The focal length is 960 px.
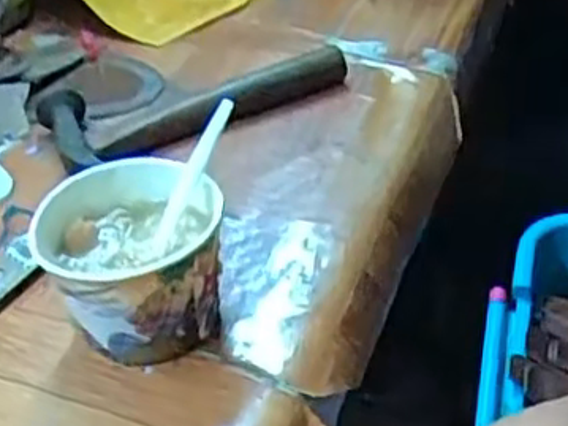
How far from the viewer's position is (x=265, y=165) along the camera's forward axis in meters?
0.638

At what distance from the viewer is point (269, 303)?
0.542 m

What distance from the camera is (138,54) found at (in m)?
0.763

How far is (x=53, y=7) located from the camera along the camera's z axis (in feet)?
2.693

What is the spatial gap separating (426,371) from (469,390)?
0.053m

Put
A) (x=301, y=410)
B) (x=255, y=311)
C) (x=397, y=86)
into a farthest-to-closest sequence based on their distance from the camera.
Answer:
1. (x=397, y=86)
2. (x=255, y=311)
3. (x=301, y=410)

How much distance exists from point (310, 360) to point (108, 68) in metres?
0.347

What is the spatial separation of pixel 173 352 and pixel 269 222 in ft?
0.399

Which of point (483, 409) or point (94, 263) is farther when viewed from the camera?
point (483, 409)

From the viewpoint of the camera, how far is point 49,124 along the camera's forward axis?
0.697m

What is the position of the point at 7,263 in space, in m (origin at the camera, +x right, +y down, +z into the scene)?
(-0.170, 0.031, 0.579)

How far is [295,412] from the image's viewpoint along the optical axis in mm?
488

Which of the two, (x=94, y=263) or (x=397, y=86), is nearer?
(x=94, y=263)

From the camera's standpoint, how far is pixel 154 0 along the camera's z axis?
84.1 cm

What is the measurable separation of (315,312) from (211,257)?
0.258ft

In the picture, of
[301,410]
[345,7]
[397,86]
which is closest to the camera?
[301,410]

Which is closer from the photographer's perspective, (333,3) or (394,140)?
(394,140)

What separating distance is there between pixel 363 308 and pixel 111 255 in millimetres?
146

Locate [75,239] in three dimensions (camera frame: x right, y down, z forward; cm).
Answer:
(-11.4, 1.5, 51.9)

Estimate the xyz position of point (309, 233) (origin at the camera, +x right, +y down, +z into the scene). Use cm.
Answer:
(1.5, 1.3, 58.4)

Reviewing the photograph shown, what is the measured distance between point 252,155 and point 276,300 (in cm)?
13.8

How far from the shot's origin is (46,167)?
68.1 cm

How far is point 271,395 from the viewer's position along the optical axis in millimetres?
490
